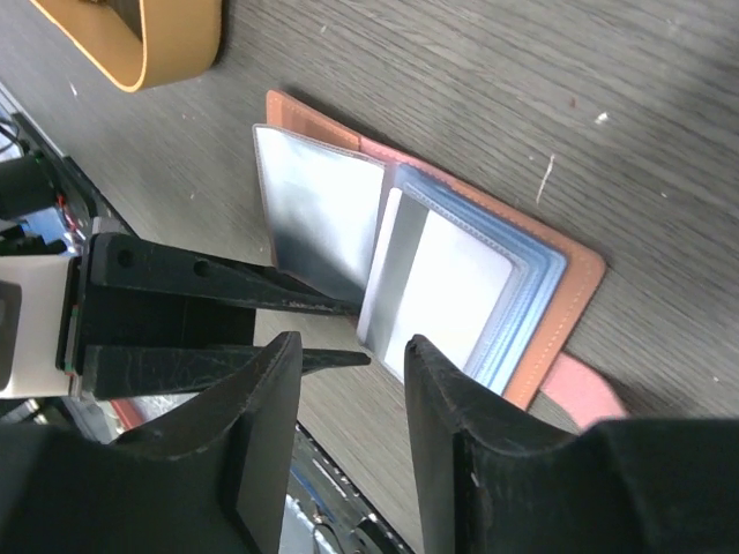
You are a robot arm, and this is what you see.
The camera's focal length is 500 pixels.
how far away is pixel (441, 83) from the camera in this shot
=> 16.7 centimetres
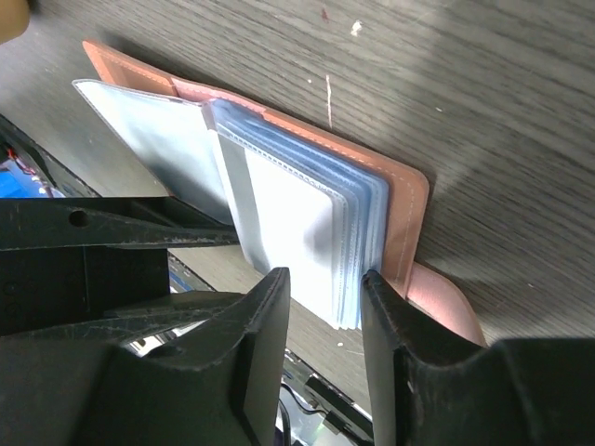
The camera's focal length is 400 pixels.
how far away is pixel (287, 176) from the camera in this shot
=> 12.7 centimetres
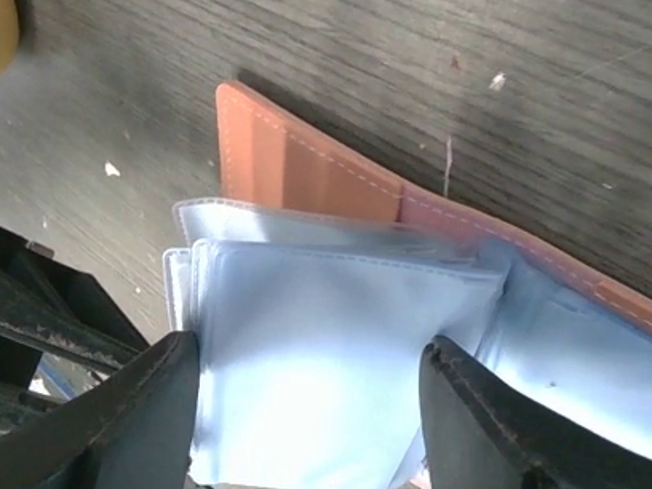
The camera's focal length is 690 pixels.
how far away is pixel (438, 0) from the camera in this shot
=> 12.4 centimetres
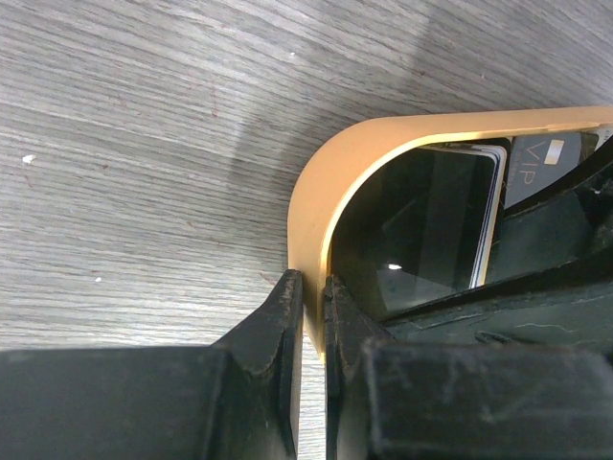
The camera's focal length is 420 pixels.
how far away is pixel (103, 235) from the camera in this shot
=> 14.1 centimetres
